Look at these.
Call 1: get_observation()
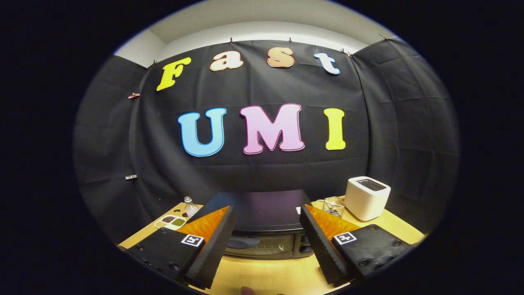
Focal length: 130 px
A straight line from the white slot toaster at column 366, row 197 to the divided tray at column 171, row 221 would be 85 cm long.
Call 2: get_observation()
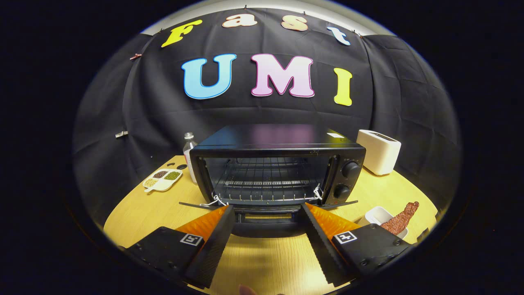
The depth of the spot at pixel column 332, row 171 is 23 cm.
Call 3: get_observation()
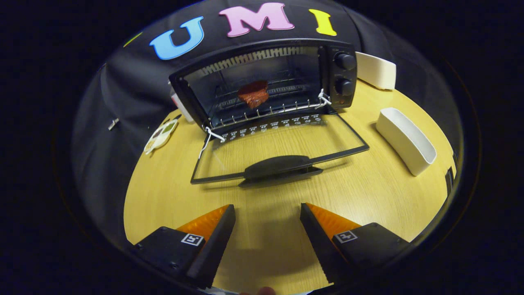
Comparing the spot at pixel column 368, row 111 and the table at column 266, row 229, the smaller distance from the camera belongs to the table at column 266, row 229.
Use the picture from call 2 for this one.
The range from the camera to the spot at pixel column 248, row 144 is 22 cm.
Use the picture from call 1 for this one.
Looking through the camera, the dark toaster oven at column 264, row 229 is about 24 cm away.
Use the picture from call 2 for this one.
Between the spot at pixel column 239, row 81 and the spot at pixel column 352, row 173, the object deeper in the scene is the spot at pixel column 239, row 81.
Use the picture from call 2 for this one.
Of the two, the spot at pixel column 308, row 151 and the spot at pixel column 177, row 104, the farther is the spot at pixel column 177, row 104.
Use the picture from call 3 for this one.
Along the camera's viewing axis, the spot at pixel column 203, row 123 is 24 cm out.
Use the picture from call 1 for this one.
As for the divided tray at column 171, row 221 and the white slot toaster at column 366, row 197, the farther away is the divided tray.
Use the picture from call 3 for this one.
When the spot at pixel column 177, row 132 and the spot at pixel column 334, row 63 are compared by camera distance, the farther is the spot at pixel column 177, row 132.
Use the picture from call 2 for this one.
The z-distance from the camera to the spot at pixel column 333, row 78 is 63 cm.
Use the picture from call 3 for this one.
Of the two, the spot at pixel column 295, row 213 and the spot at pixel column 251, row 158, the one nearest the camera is the spot at pixel column 295, row 213.
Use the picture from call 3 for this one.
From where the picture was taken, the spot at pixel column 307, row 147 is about 22 cm away.
